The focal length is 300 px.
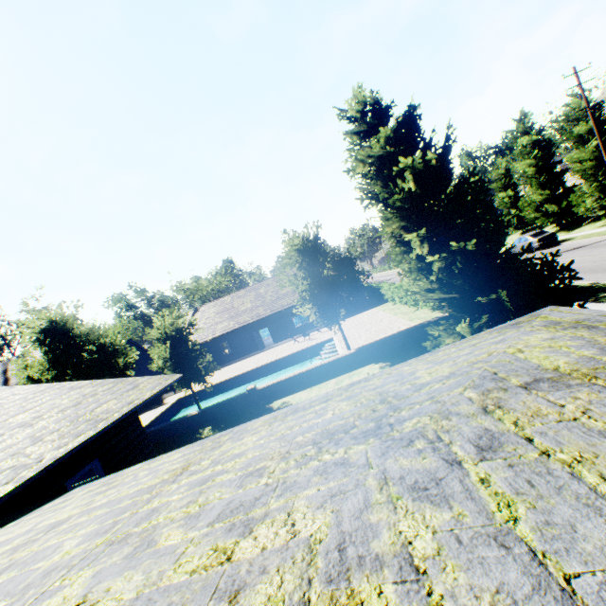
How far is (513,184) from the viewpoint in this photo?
115 ft

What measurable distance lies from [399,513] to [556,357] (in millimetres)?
2206

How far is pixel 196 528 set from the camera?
1674 mm

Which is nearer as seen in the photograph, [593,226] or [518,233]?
[593,226]

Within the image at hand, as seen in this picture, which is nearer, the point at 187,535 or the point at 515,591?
the point at 515,591

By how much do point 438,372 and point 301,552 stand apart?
2423 millimetres

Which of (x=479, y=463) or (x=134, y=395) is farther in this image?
(x=134, y=395)

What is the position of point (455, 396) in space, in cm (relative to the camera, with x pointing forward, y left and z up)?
(218, -110, -67)

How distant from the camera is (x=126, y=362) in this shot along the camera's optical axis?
18.0 meters

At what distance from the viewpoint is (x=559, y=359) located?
2.49 metres

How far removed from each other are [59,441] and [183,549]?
637 centimetres

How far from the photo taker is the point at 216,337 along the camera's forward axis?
3562 cm

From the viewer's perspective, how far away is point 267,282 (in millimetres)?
39969

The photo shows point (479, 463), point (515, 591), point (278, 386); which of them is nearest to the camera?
point (515, 591)

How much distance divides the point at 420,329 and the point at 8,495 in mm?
14926

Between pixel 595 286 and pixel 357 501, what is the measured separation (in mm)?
16756

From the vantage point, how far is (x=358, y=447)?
1933mm

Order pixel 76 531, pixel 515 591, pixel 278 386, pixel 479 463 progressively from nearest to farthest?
pixel 515 591
pixel 479 463
pixel 76 531
pixel 278 386

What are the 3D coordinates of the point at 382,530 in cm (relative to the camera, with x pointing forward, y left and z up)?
(116, -30, -87)

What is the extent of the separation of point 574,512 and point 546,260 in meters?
11.0

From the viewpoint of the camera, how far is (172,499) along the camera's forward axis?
2371mm

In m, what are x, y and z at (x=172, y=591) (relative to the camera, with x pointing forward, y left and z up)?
(1.19, 0.51, -1.13)

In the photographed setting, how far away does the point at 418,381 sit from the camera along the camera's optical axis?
3.07 meters
